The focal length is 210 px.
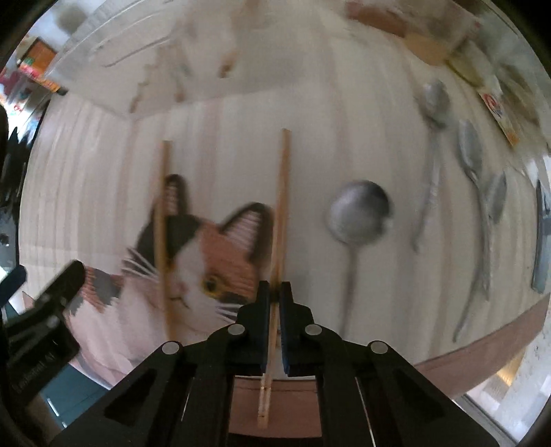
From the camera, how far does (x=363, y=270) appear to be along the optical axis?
12.8 cm

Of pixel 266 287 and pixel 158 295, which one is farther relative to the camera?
pixel 158 295

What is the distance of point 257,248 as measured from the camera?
5.26 inches

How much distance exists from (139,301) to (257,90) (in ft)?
0.628

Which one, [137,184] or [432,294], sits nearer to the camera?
[432,294]

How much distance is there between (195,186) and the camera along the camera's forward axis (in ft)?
0.454

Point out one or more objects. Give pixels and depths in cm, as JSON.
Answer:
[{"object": "wooden chopstick", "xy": [282, 206], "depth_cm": 13.3}, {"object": "white organizer tray", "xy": [207, 79], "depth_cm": 14.2}, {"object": "cat-print mat", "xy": [220, 261], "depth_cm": 13.5}]

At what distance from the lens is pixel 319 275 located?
0.427 feet

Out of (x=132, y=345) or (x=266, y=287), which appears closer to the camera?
(x=266, y=287)

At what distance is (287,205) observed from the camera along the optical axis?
133mm

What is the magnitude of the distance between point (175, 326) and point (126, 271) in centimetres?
6.1

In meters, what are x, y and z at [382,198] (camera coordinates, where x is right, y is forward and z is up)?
(0.065, 0.115, 0.022)

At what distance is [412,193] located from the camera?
127 millimetres

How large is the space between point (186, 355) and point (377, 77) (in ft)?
0.752

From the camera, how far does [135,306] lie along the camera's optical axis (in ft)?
0.455

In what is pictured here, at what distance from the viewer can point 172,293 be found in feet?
0.448

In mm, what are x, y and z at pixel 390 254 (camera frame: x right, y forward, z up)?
(77, 127, -14)

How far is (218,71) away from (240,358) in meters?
0.207
